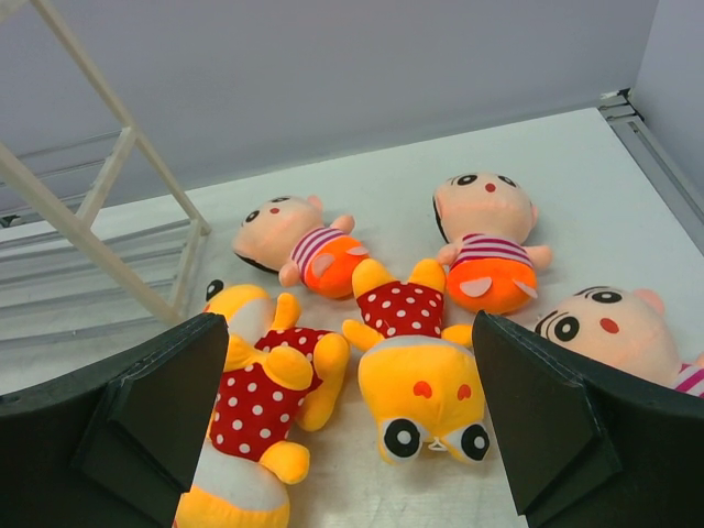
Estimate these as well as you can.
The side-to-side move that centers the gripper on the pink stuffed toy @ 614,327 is 204mm to the right.
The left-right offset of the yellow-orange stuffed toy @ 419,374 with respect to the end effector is 59mm to the right.
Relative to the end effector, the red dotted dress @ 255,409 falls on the left.
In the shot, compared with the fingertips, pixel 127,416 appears lower.
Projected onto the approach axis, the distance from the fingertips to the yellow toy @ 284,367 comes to 84mm.
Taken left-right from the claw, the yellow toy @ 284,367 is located 51mm to the left.
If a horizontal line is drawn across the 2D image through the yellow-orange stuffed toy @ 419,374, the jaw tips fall above it.
